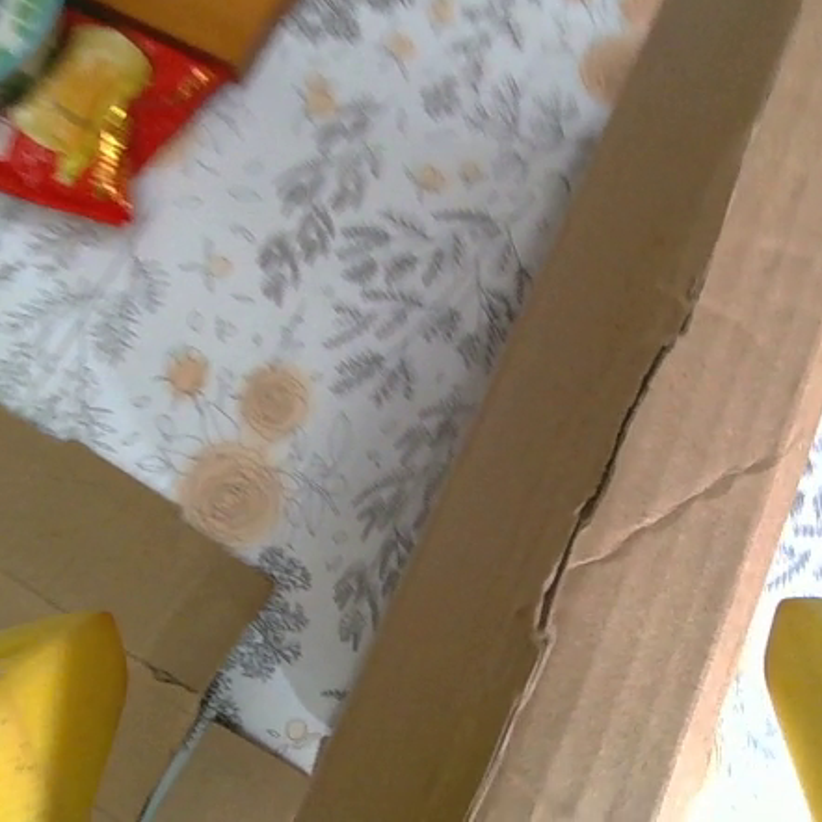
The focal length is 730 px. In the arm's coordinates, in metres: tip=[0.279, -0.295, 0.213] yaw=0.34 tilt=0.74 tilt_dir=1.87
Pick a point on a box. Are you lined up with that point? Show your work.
Box: at (545, 677)
Going straight down, the gripper lands at: (426, 607)
Gap right in the image ≈ 0.018 m
Gap up in the image ≈ -0.007 m
Image right, in the arm's axes = (cos(yaw), sin(yaw)) = (cos(0.34), sin(0.34)) = (0.943, 0.333)
Image up, in the arm's axes = (-sin(yaw), cos(yaw)) = (-0.333, 0.943)
Move = gap right × image right + gap up × image up = 0.018 × (0.943, 0.333) + (-0.007) × (-0.333, 0.943) = (0.019, -0.001) m
New position = tip + move = (0.279, -0.295) + (0.019, -0.001) = (0.298, -0.296) m
Distance to move = √(0.019² + (-0.001)²) = 0.019 m
Lined up (within 0.02 m)? 0.019 < 0.02, so yes
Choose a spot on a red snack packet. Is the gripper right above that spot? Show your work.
Red snack packet: at (66, 151)
Going straight down, the gripper lands at: (426, 607)
Gap right in the image ≈ -0.147 m
Gap up in the image ≈ 0.181 m
Image right, in the arm's axes = (cos(yaw), sin(yaw)) = (cos(0.34), sin(0.34)) = (0.943, 0.333)
Image up, in the arm's axes = (-sin(yaw), cos(yaw)) = (-0.333, 0.943)
Move = gap right × image right + gap up × image up = -0.147 × (0.943, 0.333) + 0.181 × (-0.333, 0.943) = (-0.199, 0.122) m
New position = tip + move = (0.279, -0.295) + (-0.199, 0.122) = (0.080, -0.173) m
Distance to move = √((-0.199)² + 0.122²) = 0.233 m
Lined up (within 0.02 m)? 0.233 ≥ 0.02, so no
